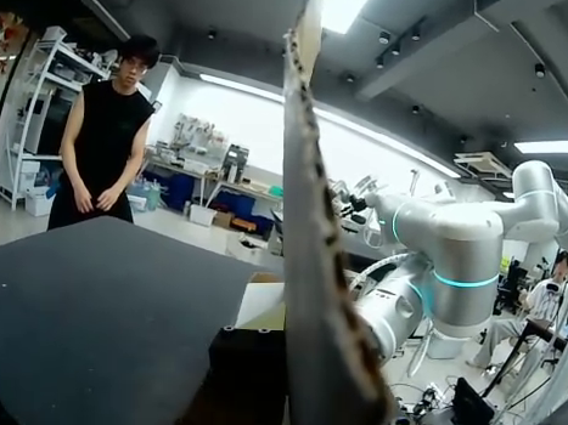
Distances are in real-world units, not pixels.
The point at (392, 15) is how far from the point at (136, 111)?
Around 2.87 m.

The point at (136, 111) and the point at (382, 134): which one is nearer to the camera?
The point at (136, 111).

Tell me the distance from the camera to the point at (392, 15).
Around 2.12 m.

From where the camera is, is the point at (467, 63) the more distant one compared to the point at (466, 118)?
No.

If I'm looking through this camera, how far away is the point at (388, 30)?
Around 2.47 m.

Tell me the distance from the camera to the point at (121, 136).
Around 1.02 m.

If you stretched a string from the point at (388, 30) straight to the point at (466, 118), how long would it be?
Around 2.48 m.

